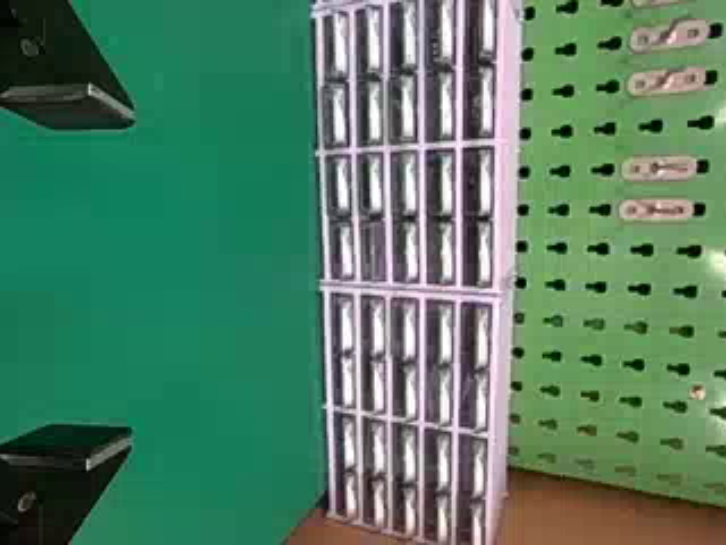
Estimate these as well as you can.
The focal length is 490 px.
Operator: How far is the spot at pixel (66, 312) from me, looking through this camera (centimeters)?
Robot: It's about 31.8 centimeters away.
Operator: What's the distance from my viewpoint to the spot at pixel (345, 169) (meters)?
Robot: The spot at pixel (345, 169) sits about 0.592 meters away.
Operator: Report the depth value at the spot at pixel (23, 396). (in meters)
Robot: Looks like 0.293 meters.
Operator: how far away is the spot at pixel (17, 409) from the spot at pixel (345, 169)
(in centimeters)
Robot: Straight line: 41.2 centimeters.
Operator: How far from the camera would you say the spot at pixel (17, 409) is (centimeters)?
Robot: Maybe 28.9 centimeters.
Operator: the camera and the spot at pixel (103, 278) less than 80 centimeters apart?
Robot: Yes.
